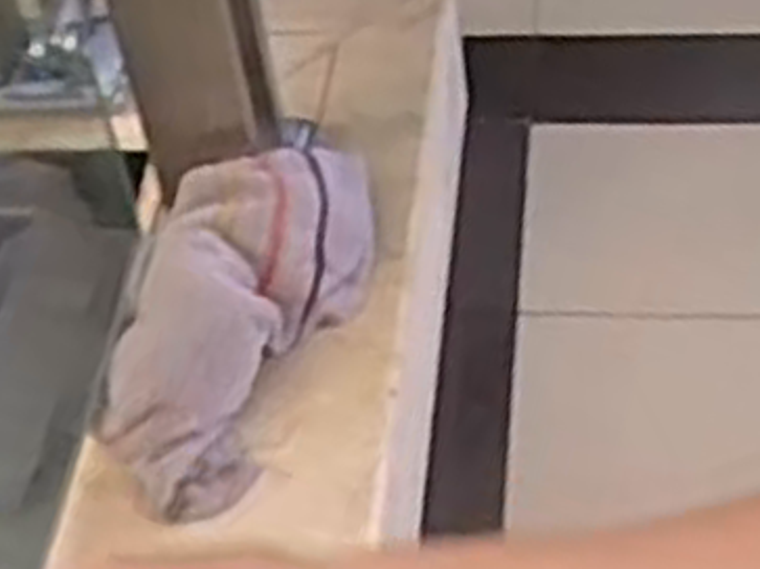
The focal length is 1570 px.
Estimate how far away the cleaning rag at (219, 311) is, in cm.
82.9
